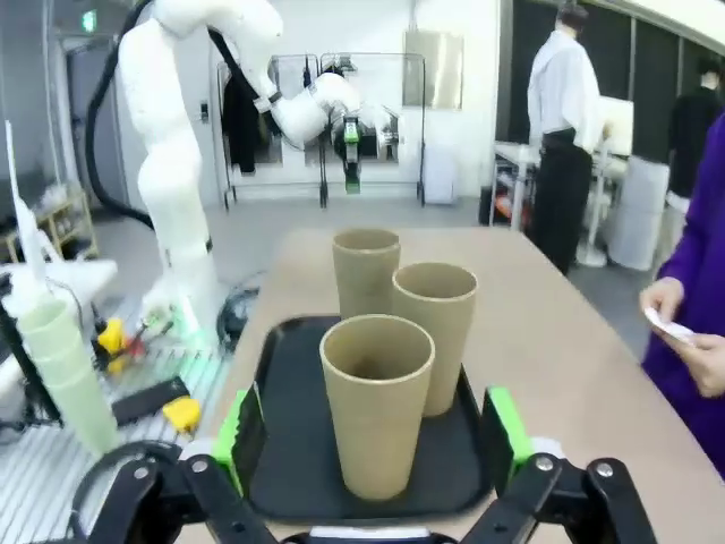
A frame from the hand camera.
Operator: Say how much deeper the spot at pixel (x=70, y=254) sits than the spot at pixel (x=126, y=517).
1: 11.53 m 2: 2.59 m 3: 1.23 m 4: 5.47 m
Robot: 2
Operator: How far is the spot at pixel (x=537, y=383) to the spot at pixel (x=318, y=103)?
1: 0.36 m 2: 1.35 m 3: 0.70 m 4: 2.62 m
Robot: 3
Operator: I'd like to know which is nearer the camera: the spot at pixel (x=537, y=383) or the spot at pixel (x=410, y=224).
1: the spot at pixel (x=410, y=224) 2: the spot at pixel (x=537, y=383)
Robot: 2
Operator: Which object, the spot at pixel (x=506, y=81) or the spot at pixel (x=318, y=103), has more distance to the camera?
1: the spot at pixel (x=506, y=81) 2: the spot at pixel (x=318, y=103)
Robot: 1
Operator: I want to know how far the spot at pixel (x=604, y=54) is from the camera.
1: 0.80 m 2: 3.37 m 3: 1.64 m 4: 0.39 m
Robot: 2
Operator: How distant is the spot at pixel (x=604, y=54) from the spot at pixel (x=126, y=517)?
1: 1.69 m 2: 2.86 m 3: 4.84 m
Robot: 3
